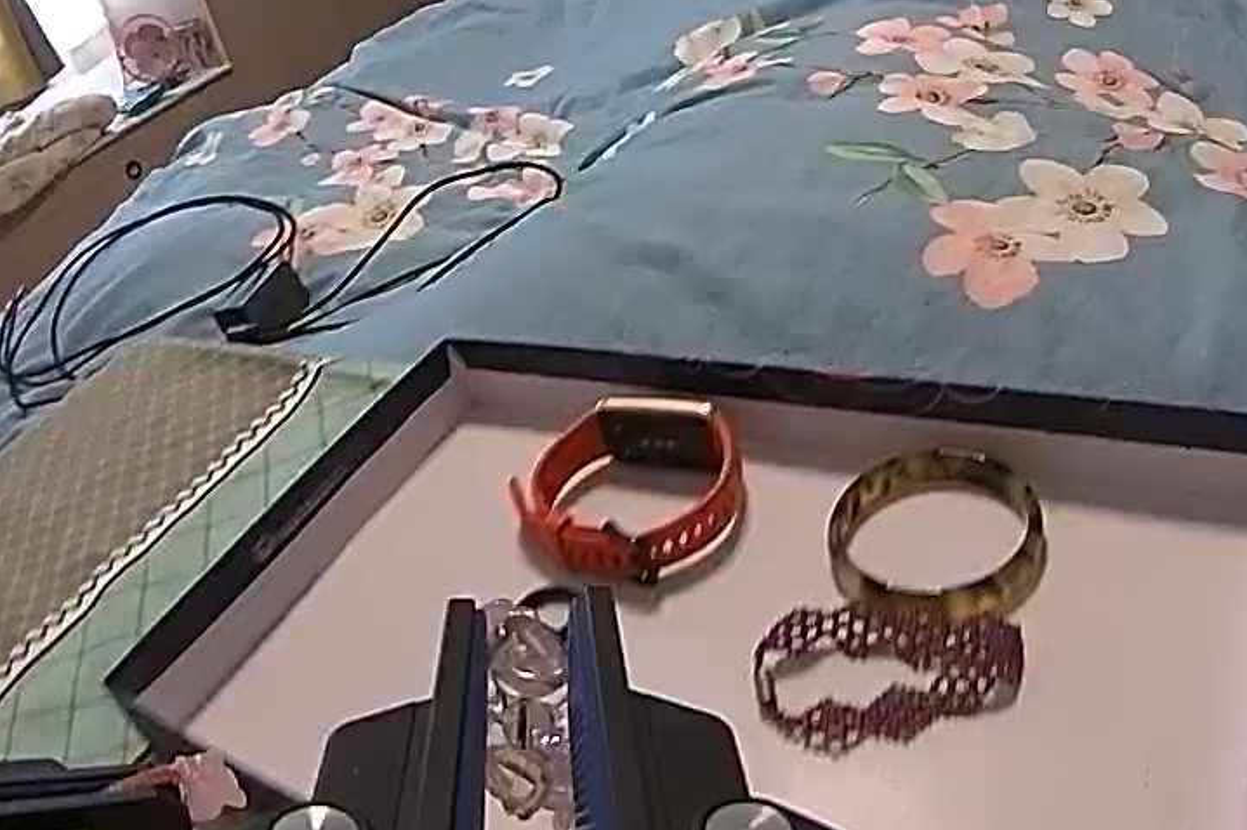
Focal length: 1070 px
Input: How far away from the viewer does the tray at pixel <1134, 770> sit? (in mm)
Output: Close to 204mm.
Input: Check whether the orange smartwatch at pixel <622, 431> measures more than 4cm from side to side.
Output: Yes.
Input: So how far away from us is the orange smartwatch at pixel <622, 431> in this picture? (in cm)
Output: Close to 34.6cm.
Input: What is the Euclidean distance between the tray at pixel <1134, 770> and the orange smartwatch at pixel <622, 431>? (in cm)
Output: That's roughly 19.3cm.
